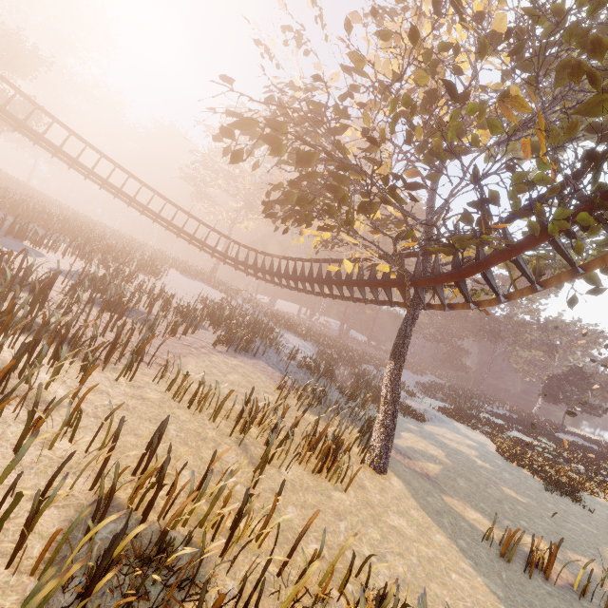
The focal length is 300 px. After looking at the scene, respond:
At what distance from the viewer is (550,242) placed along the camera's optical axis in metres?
7.44

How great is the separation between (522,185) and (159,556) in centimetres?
896

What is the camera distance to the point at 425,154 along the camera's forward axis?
30.9 ft

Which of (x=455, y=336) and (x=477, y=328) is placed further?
(x=455, y=336)

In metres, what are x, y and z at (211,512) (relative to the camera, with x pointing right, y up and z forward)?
(-1.68, -3.79, 5.52)

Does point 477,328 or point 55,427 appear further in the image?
point 477,328

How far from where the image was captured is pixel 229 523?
5.49 metres

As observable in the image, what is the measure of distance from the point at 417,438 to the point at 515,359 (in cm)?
5942

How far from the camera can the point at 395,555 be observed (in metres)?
7.08

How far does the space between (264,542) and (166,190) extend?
243ft

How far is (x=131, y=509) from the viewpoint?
4.36m

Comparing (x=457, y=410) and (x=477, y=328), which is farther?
(x=477, y=328)

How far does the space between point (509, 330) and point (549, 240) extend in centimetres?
5670

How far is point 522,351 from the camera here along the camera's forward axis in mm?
58625

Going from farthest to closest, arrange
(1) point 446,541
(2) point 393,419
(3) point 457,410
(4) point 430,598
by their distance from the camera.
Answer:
(3) point 457,410
(2) point 393,419
(1) point 446,541
(4) point 430,598

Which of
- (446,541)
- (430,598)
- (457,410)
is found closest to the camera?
(430,598)

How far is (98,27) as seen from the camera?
2402 inches

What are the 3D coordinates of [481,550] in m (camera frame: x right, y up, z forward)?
(5.35, -7.45, 9.19)

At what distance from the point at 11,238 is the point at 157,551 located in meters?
17.0

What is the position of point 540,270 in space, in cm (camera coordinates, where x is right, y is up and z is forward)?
(727, 104, 936)

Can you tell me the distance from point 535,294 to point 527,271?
57254 mm

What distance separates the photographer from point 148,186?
21.3 metres

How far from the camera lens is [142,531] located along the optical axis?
14.9 feet
